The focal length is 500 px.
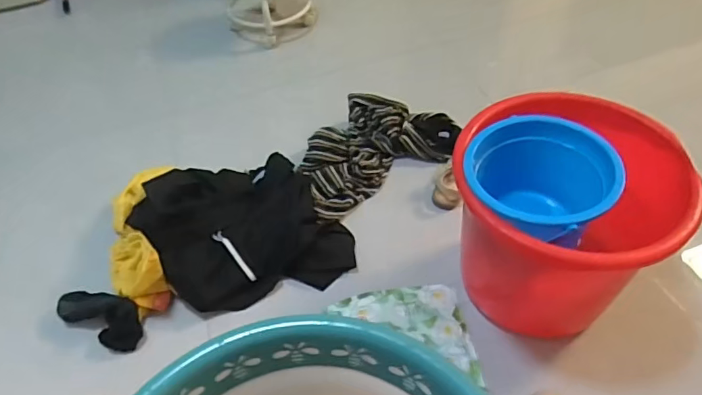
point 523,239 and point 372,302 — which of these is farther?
point 372,302

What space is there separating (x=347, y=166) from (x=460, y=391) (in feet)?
2.411

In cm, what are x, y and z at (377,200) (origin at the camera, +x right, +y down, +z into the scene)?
(5.9, 0.7, 109.1)

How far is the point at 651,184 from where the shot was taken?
0.776 m

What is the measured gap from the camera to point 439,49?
2182 millimetres

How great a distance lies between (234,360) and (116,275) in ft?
1.827

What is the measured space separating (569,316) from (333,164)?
1.877ft

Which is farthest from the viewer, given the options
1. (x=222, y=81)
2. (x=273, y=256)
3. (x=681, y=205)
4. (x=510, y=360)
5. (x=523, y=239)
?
(x=222, y=81)

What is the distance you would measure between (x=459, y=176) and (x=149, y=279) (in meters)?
0.569

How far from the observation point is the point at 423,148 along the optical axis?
1143 mm

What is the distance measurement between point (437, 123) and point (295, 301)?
563mm

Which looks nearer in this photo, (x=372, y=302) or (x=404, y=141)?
(x=372, y=302)

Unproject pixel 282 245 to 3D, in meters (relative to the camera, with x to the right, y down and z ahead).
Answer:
(-0.133, 0.093, 0.965)

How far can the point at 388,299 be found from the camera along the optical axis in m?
0.884

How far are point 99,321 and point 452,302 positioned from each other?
2.134 feet

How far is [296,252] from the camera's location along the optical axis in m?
0.969

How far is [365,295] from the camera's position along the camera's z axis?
88.9 centimetres

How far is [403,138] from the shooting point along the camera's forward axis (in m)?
1.153

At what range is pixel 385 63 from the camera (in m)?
2.090

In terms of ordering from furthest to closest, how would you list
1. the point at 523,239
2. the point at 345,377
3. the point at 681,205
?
the point at 681,205 > the point at 523,239 > the point at 345,377

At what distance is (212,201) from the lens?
3.267 feet

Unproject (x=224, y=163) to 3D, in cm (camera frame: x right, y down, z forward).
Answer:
(-29.9, -8.1, 117.8)
